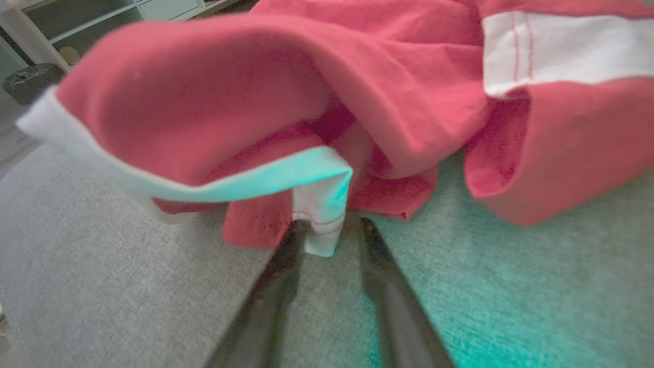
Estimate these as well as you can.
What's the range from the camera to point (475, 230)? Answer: 0.092 metres
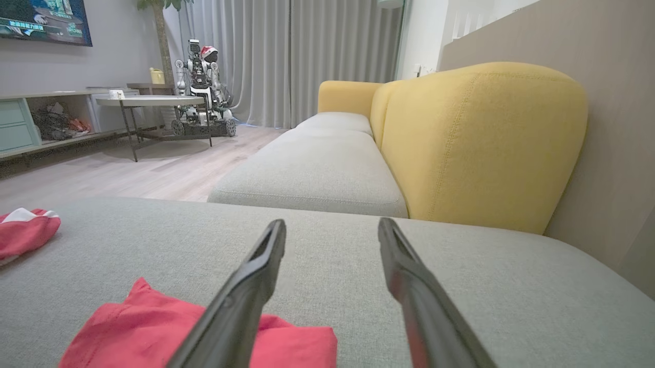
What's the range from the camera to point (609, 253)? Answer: 0.449 metres
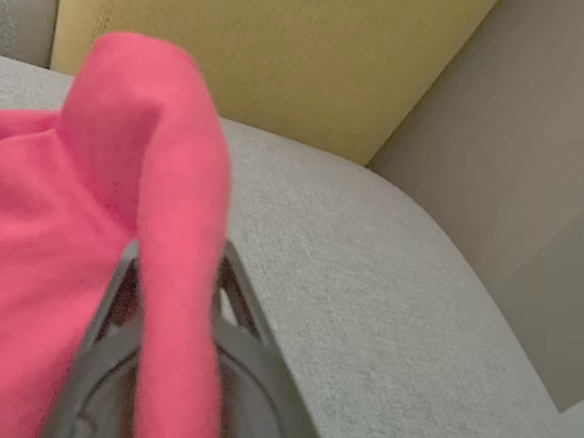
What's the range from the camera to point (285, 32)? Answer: 0.413 metres
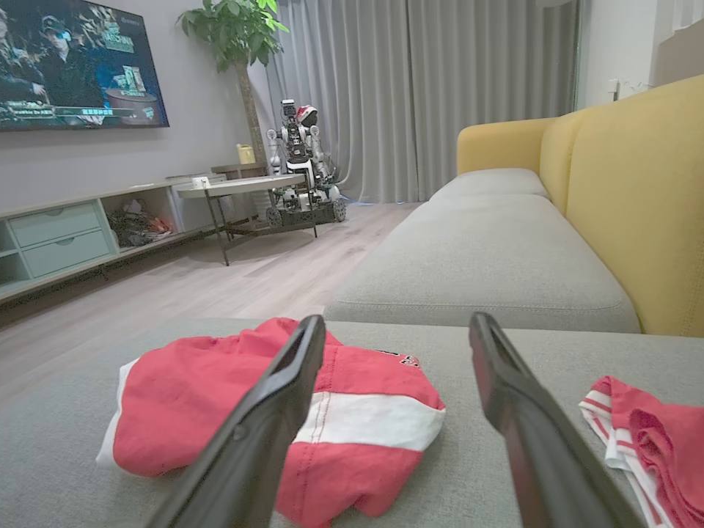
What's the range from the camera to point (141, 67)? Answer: 2.621 metres
